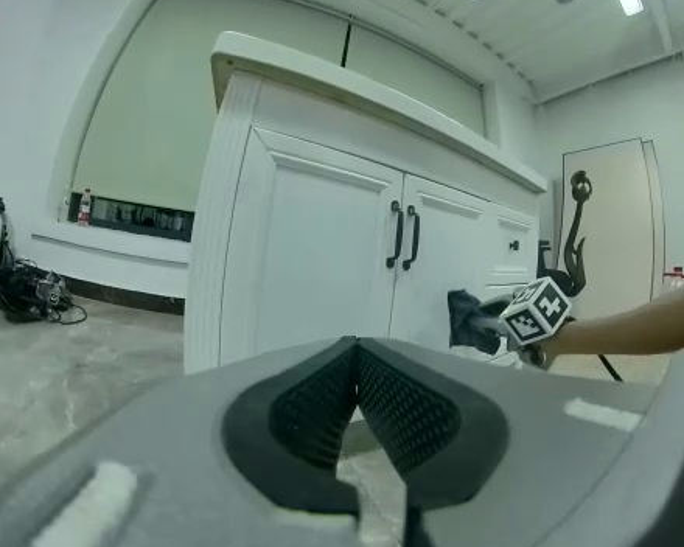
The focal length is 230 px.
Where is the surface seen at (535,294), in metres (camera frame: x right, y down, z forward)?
(0.279, 0.043, 0.287)

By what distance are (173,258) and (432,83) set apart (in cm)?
253.5

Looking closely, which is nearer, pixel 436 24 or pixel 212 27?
pixel 212 27

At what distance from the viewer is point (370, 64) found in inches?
56.65

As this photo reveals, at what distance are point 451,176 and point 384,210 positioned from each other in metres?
0.20

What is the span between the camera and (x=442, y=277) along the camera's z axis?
47.5 centimetres

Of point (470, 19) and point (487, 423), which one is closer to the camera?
point (487, 423)

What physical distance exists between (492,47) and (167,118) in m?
3.16

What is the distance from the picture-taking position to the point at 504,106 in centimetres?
181.7

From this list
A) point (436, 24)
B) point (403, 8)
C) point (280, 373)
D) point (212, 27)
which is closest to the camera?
point (280, 373)

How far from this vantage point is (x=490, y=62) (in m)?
1.63

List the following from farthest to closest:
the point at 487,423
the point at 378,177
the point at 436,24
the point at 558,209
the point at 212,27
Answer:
1. the point at 558,209
2. the point at 436,24
3. the point at 212,27
4. the point at 378,177
5. the point at 487,423

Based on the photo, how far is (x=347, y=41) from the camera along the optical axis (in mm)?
1335

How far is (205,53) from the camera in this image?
1.02m

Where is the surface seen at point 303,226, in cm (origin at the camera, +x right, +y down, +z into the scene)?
(-5.7, -7.0, 34.2)

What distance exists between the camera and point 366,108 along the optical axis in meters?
0.34

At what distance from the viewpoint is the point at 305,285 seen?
14.02 inches

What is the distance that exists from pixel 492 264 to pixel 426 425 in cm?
60.2

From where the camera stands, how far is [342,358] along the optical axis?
10.4cm

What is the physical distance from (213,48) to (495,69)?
3.04 metres

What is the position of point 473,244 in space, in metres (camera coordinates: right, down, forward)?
(0.312, -0.059, 0.510)

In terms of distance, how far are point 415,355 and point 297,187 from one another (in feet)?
0.98

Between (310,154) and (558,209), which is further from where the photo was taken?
(558,209)
